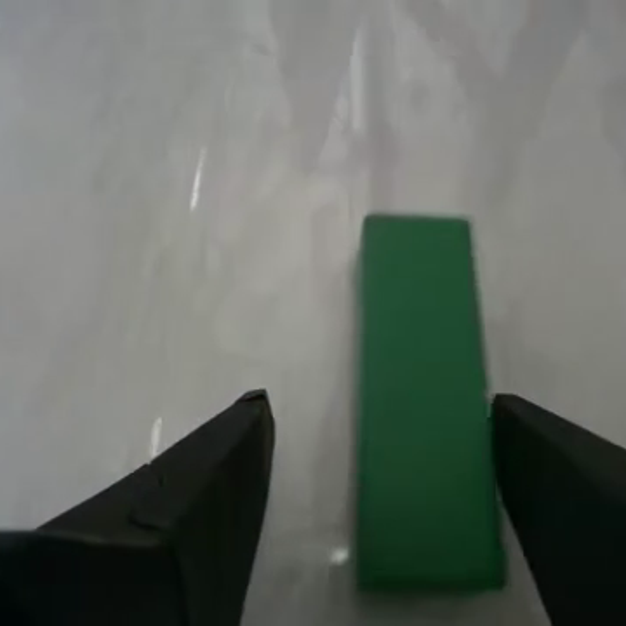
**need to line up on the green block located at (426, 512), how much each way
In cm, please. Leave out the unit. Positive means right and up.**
(0.6, -1.1)

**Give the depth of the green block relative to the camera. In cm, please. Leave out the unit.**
10.0

